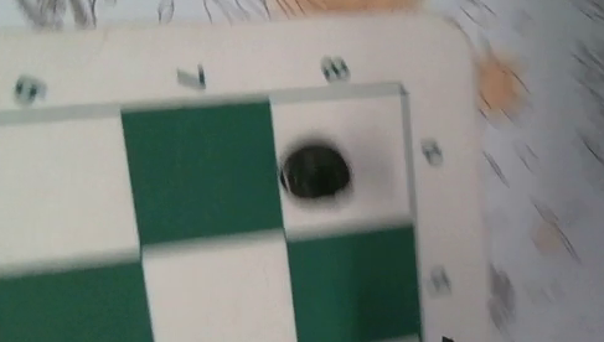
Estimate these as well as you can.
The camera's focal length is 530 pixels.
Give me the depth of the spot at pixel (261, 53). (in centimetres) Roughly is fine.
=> I'd estimate 14cm.
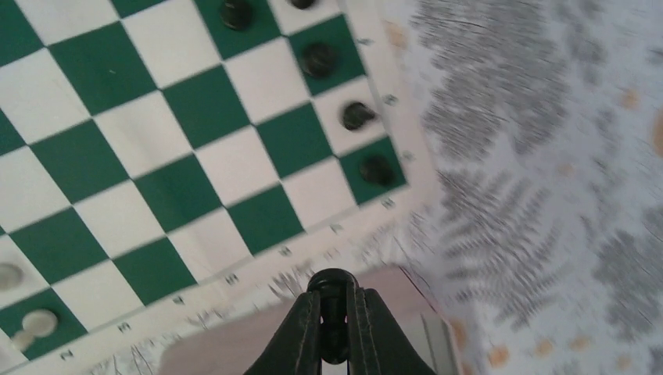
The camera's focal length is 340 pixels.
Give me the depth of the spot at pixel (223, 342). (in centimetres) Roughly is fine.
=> I'd estimate 22cm.
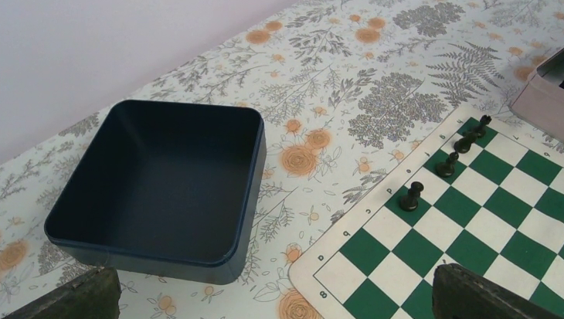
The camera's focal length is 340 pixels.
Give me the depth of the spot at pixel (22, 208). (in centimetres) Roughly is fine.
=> I'd estimate 37cm.
